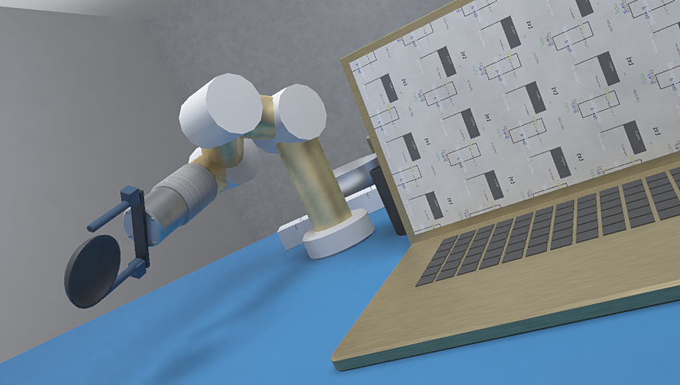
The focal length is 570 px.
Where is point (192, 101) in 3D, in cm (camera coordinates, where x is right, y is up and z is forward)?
(-18.7, 11.5, 72.7)

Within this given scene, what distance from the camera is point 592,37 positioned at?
513mm

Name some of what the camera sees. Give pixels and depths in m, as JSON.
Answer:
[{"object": "bowl", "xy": [92, 271], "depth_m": 0.629}, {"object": "laptop", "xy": [521, 169], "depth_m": 0.559}]

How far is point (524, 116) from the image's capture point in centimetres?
54.9

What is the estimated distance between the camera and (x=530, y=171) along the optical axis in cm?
55.5

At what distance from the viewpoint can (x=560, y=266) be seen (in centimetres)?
39.6

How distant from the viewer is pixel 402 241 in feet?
2.29

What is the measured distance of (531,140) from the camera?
55.0 cm

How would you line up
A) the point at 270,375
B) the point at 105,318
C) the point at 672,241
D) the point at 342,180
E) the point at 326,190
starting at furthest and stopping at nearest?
the point at 105,318, the point at 342,180, the point at 326,190, the point at 270,375, the point at 672,241

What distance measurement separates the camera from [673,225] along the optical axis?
0.38m

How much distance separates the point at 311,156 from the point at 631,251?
480 mm

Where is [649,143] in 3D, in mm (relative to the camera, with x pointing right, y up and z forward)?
(274, 44, 508)

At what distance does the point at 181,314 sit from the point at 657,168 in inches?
25.54

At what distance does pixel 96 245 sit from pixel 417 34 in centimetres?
40.8

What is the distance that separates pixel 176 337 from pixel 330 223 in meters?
0.25

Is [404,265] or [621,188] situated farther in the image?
[404,265]

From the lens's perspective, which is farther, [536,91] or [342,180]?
[342,180]

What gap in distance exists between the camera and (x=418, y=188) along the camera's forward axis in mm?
606
